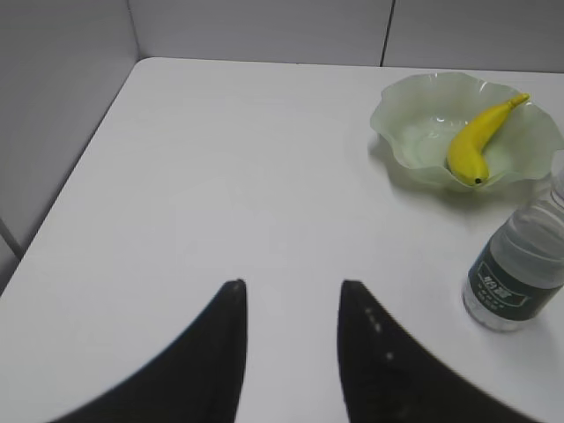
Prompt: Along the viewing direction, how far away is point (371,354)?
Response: ~0.083 m.

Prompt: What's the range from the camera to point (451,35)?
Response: ~0.665 m.

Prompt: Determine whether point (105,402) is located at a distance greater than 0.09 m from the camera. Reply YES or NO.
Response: NO.

